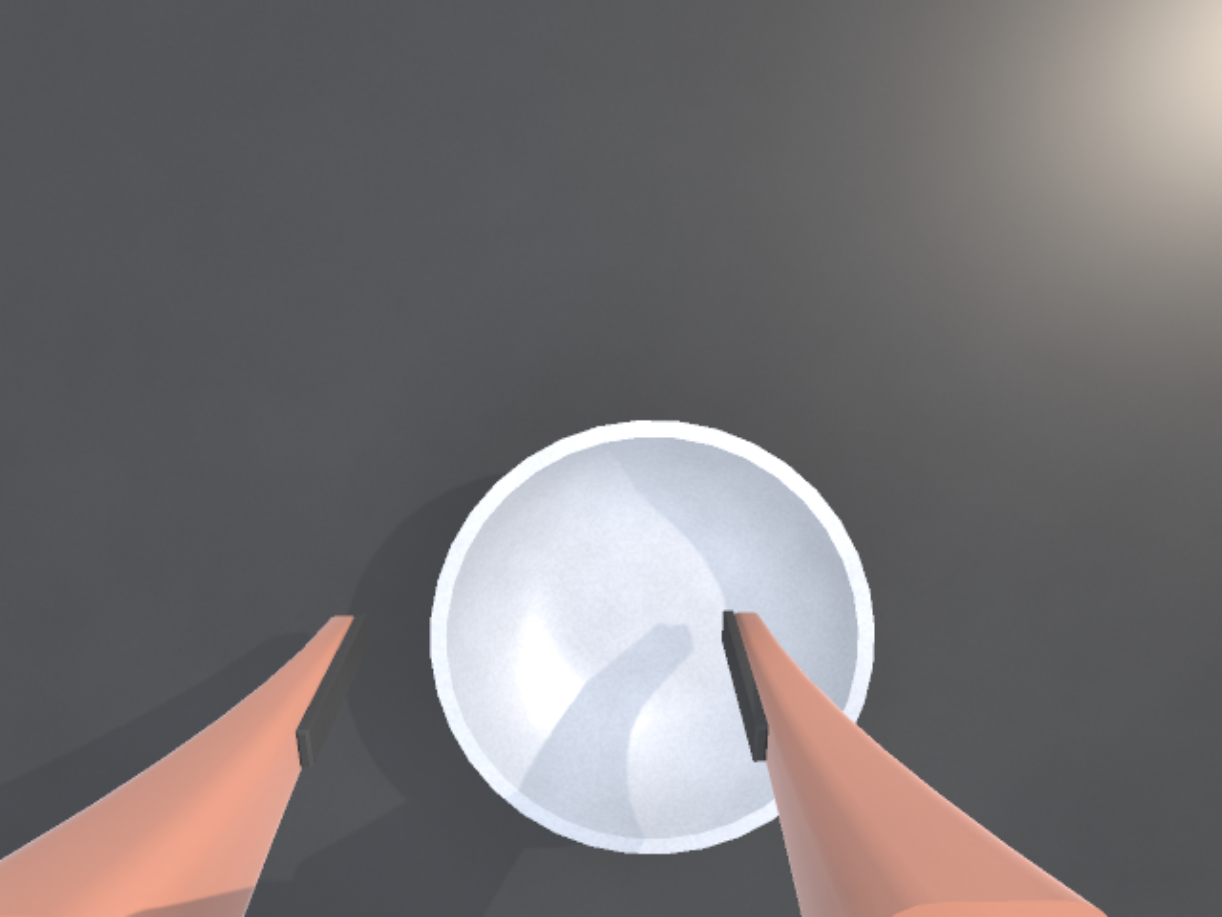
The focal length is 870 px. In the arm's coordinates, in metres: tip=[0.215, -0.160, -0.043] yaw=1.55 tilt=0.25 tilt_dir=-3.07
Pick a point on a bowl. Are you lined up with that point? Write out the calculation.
Bowl: pixel (632, 629)
Spot straight below the gripper: (550, 609)
Error right in the picture ≈ 0.017 m
Error up in the picture ≈ -0.004 m
Picture right, in the arm's axes = (cos(yaw), sin(yaw)) = (cos(1.55), sin(1.55)) = (0.021, 1.000)
Picture up, in the arm's axes = (-sin(yaw), cos(yaw)) = (-1.000, 0.021)
Move = error right · picture right + error up · picture up = 0.017 · (0.021, 1.000) + (-0.004) · (-1.000, 0.021) = (0.004, 0.017) m
Goal = tip + move = (0.215, -0.160) + (0.004, 0.017) = (0.219, -0.143) m
Length of the move = √(0.004² + 0.017²) = 0.017 m
Lined up (within 0.02 m)? 0.017 < 0.02, so yes
